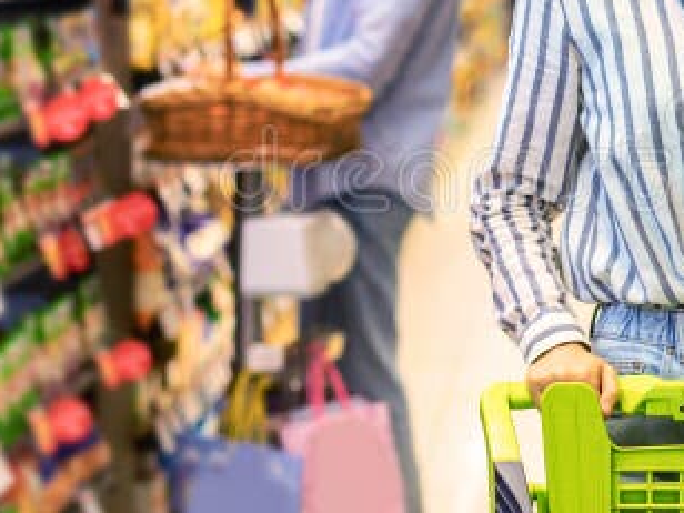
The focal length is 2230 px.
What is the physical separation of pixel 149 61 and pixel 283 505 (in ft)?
3.79

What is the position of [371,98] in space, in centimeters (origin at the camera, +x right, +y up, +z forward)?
(6, 34, 485)

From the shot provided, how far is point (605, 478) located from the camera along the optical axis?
2.22 meters

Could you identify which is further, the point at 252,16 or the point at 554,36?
the point at 252,16

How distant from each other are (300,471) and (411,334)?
12.9ft

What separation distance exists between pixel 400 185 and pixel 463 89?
381 inches

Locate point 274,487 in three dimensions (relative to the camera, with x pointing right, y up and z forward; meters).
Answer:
(-0.13, -0.46, 4.51)

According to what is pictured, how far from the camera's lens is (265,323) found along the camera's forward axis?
580 centimetres

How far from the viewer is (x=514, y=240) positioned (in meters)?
2.48

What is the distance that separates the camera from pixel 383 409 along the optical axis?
4918mm

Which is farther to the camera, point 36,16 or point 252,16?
point 252,16

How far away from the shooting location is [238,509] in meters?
4.54

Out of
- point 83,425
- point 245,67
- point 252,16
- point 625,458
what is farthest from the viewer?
point 252,16

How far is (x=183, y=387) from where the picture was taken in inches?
212

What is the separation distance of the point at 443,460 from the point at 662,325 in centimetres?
406

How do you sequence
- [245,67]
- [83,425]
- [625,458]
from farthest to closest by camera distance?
[245,67]
[83,425]
[625,458]

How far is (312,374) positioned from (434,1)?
0.91 m

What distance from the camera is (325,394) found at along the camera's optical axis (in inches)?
214

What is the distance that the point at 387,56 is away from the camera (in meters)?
5.07

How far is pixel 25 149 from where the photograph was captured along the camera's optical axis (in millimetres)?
4576

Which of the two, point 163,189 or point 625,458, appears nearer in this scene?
point 625,458

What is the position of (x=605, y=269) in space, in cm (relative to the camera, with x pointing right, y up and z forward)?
(30, -2, 251)

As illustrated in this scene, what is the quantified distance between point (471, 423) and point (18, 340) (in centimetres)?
297
